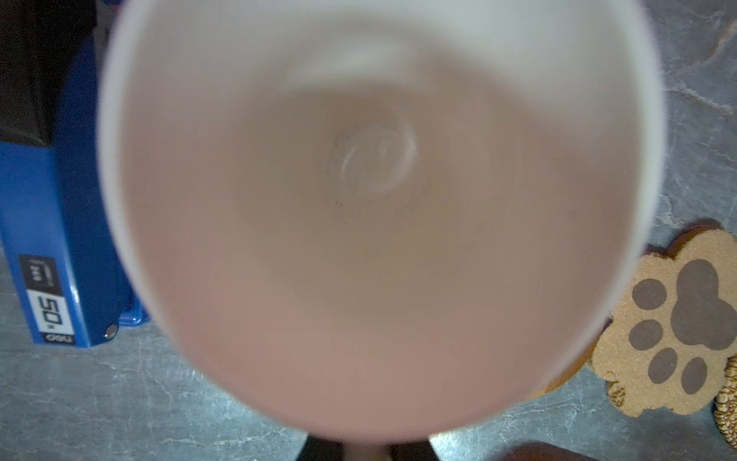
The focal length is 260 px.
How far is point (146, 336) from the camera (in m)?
0.149
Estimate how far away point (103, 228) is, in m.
0.114
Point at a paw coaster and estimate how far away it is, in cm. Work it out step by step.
Position in the image: (666, 346)
Edges: (664, 254), (664, 406)
Span in the image = 406 - 254 = 152 px
True span: about 10.0 cm
Distance from the camera = focal length * true span / span in the image = 260 * 10.0 / 152 = 17.1 cm
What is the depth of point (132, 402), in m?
0.152
